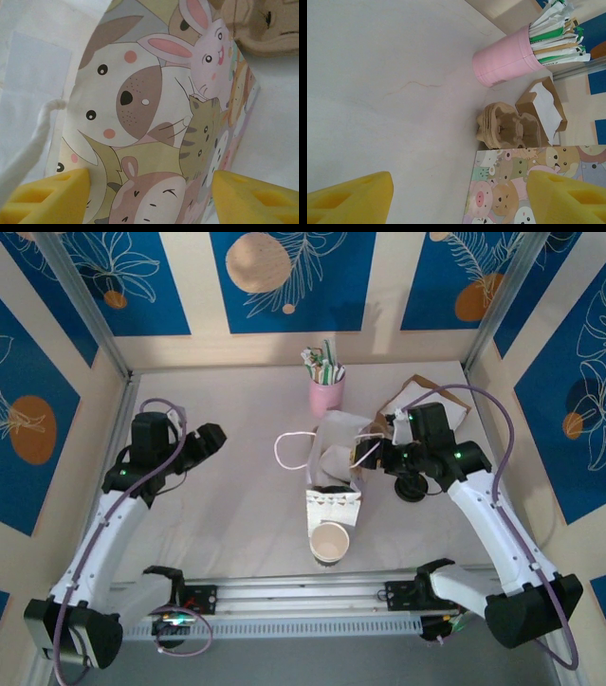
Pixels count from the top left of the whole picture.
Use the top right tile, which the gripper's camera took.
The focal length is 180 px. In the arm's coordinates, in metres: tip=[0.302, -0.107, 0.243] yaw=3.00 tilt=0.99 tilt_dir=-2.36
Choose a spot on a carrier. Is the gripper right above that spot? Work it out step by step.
Carrier: pixel (505, 126)
Where the gripper would land: (350, 171)
Gap right in the image ≈ 0.305 m
Gap up in the image ≈ 0.097 m
Image right, in the arm's axes = (cos(yaw), sin(yaw)) = (cos(3.00), sin(3.00)) = (-0.990, 0.141)
Image up, in the arm's axes = (-sin(yaw), cos(yaw)) = (-0.141, -0.990)
Move = gap right · image right + gap up · image up = 0.305 · (-0.990, 0.141) + 0.097 · (-0.141, -0.990) = (-0.316, -0.053) m
New position = tip + move = (0.302, -0.107) + (-0.316, -0.053) = (-0.014, -0.160) m
Length of the move = √((-0.316)² + (-0.053)²) = 0.320 m
Lined up (within 0.02 m)? 0.320 ≥ 0.02, so no
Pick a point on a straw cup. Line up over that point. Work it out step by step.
Straw cup: pixel (508, 61)
Where the gripper would land: (350, 171)
Gap right in the image ≈ 0.255 m
Gap up in the image ≈ 0.228 m
Image right, in the arm's axes = (cos(yaw), sin(yaw)) = (cos(3.00), sin(3.00)) = (-0.990, 0.141)
Image up, in the arm's axes = (-sin(yaw), cos(yaw)) = (-0.141, -0.990)
Move = gap right · image right + gap up · image up = 0.255 · (-0.990, 0.141) + 0.228 · (-0.141, -0.990) = (-0.285, -0.190) m
New position = tip + move = (0.302, -0.107) + (-0.285, -0.190) = (0.017, -0.297) m
Length of the move = √((-0.285)² + (-0.190)²) = 0.343 m
Lined up to begin with (within 0.02 m)? 0.343 ≥ 0.02, so no
